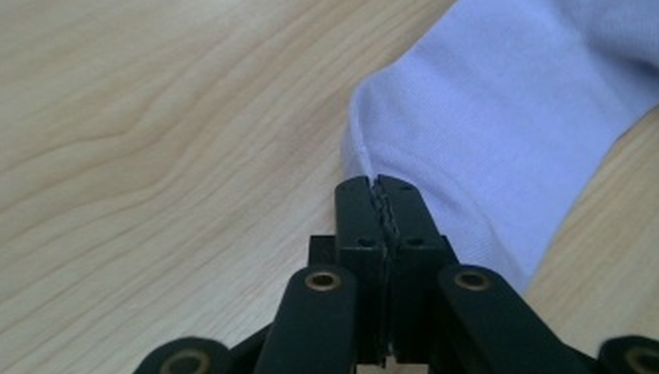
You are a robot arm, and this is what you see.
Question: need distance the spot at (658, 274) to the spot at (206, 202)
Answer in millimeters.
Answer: 152

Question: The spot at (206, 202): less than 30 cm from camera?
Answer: Yep

